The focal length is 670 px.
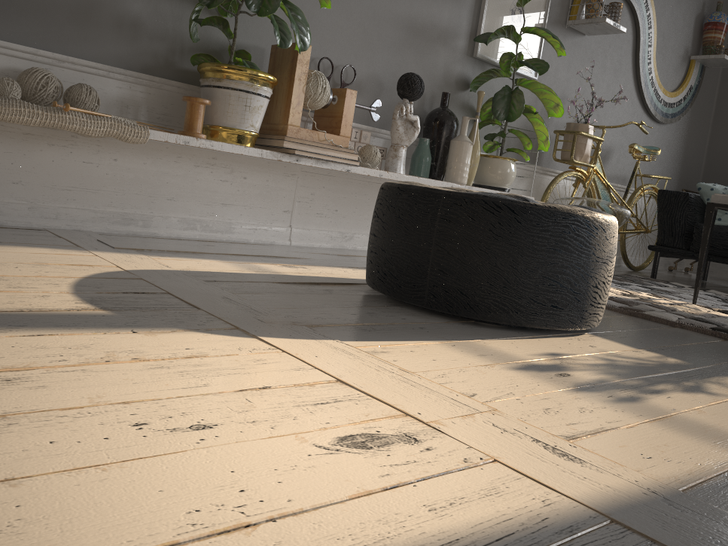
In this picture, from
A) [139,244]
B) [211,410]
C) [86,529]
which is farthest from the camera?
[139,244]

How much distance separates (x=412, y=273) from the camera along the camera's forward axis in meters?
1.79

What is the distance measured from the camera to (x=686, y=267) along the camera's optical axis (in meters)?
5.68

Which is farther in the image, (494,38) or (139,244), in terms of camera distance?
(494,38)

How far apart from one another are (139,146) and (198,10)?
21.6 inches

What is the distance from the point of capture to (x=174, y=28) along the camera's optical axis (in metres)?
2.46

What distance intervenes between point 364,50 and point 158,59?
102 centimetres

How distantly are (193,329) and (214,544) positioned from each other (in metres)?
0.72

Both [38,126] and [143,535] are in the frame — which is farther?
[38,126]

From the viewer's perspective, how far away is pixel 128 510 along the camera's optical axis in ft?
1.98

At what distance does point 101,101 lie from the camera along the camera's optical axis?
92.1 inches

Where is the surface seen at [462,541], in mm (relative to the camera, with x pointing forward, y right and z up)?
(644, 92, -251)

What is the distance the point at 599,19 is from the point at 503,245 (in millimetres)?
2818

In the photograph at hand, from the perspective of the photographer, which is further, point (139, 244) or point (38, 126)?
point (139, 244)

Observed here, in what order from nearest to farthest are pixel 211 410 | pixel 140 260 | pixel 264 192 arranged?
pixel 211 410, pixel 140 260, pixel 264 192

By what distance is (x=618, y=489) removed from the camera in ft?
2.70

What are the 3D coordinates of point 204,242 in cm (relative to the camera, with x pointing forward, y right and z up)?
(261, -63, 12)

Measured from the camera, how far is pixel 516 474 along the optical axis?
0.82 meters

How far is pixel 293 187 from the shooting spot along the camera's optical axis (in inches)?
117

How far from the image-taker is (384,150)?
123 inches

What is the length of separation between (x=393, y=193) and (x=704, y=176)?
4.79 meters

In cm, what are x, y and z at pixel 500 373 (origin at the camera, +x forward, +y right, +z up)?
(129, 26, -19)

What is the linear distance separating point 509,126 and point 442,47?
0.67 m
